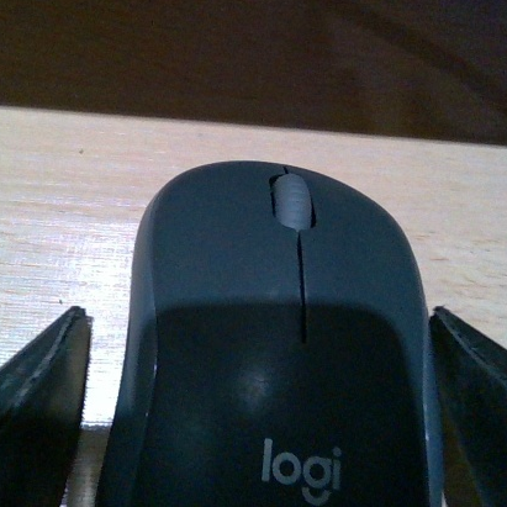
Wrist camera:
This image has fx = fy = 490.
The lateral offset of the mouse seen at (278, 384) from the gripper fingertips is 0.3 centimeters right.
